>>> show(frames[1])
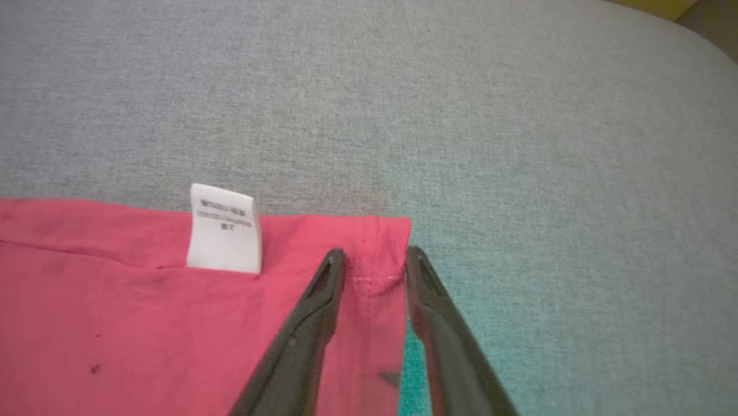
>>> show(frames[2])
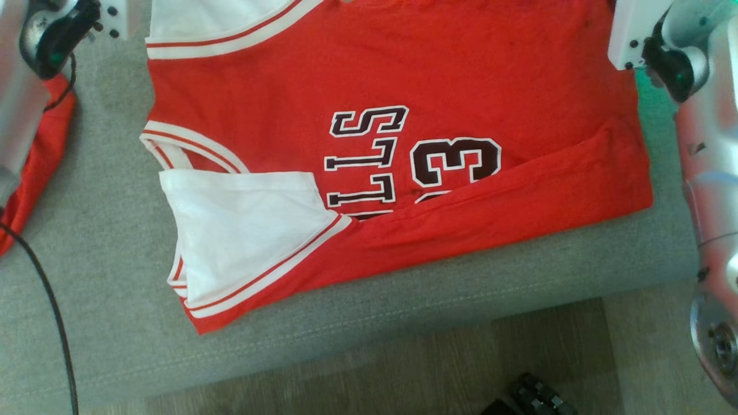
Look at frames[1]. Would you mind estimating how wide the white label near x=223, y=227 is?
0.026 m
